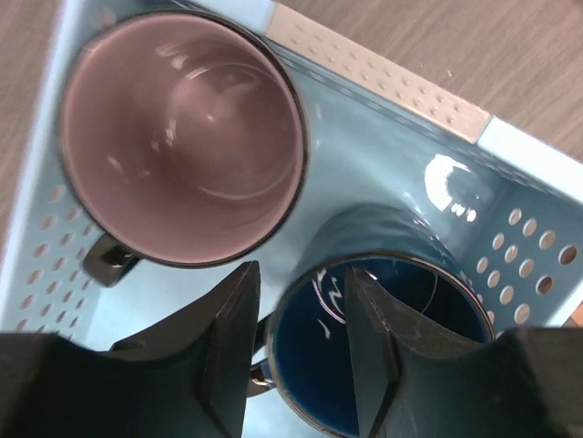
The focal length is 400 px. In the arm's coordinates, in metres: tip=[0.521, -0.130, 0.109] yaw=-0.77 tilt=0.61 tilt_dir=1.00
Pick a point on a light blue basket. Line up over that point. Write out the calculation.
Light blue basket: pixel (413, 150)
Going straight down, the gripper lands at: (319, 214)
Offset right in the picture: about 0.049 m
Offset up in the picture: about 0.038 m
Picture right, in the arm's axes = (cos(yaw), sin(yaw)) = (cos(-0.77), sin(-0.77)) = (0.718, -0.696)
Picture up, in the arm's axes = (-sin(yaw), cos(yaw)) = (0.696, 0.718)
Move = offset right * picture right + offset up * picture up = 0.049 * (0.718, -0.696) + 0.038 * (0.696, 0.718) = (0.062, -0.007) m
Goal = tip + move = (0.521, -0.130) + (0.062, -0.007) = (0.583, -0.137) m
Distance to move = sqrt(0.062^2 + (-0.007)^2) = 0.062 m
Lined up to begin with (within 0.02 m)? 0.062 >= 0.02, so no
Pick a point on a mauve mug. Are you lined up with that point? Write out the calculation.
Mauve mug: pixel (160, 192)
Going straight down, the gripper lands at: (319, 214)
Offset right in the picture: about -0.063 m
Offset up in the picture: about 0.024 m
Picture right, in the arm's axes = (cos(yaw), sin(yaw)) = (cos(-0.77), sin(-0.77)) = (0.718, -0.696)
Picture up, in the arm's axes = (-sin(yaw), cos(yaw)) = (0.696, 0.718)
Move = offset right * picture right + offset up * picture up = -0.063 * (0.718, -0.696) + 0.024 * (0.696, 0.718) = (-0.029, 0.061) m
Goal = tip + move = (0.521, -0.130) + (-0.029, 0.061) = (0.492, -0.069) m
Distance to move = sqrt((-0.029)^2 + 0.061^2) = 0.068 m
Lined up (within 0.02 m)? 0.068 >= 0.02, so no
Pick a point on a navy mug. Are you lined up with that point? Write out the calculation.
Navy mug: pixel (375, 237)
Going straight down, the gripper lands at: (319, 214)
Offset right in the picture: about 0.028 m
Offset up in the picture: about 0.011 m (measured in the arm's xy plane; from this camera angle, the point appears below the landing spot)
Picture right, in the arm's axes = (cos(yaw), sin(yaw)) = (cos(-0.77), sin(-0.77)) = (0.718, -0.696)
Picture up, in the arm's axes = (-sin(yaw), cos(yaw)) = (0.696, 0.718)
Move = offset right * picture right + offset up * picture up = 0.028 * (0.718, -0.696) + 0.011 * (0.696, 0.718) = (0.028, -0.012) m
Goal = tip + move = (0.521, -0.130) + (0.028, -0.012) = (0.549, -0.142) m
Distance to move = sqrt(0.028^2 + (-0.012)^2) = 0.030 m
Lined up (within 0.02 m)? 0.030 >= 0.02, so no
